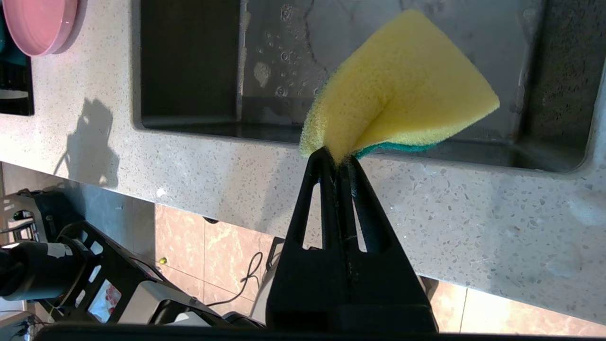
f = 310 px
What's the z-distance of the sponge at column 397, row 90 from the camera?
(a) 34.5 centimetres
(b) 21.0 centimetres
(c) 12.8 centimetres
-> c
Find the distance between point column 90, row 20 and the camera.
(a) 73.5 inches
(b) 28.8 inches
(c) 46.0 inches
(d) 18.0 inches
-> d
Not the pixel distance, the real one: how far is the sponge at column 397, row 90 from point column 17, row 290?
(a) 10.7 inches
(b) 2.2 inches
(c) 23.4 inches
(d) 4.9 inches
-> c
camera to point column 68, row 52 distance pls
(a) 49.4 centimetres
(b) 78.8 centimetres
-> a
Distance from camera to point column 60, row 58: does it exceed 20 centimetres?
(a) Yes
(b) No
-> a
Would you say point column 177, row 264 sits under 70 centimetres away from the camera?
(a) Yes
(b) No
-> b
